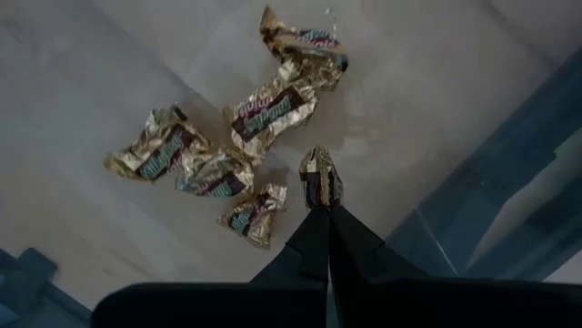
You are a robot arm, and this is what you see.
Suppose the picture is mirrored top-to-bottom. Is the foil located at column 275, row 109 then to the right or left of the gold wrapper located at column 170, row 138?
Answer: right
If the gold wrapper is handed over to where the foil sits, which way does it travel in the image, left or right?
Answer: right
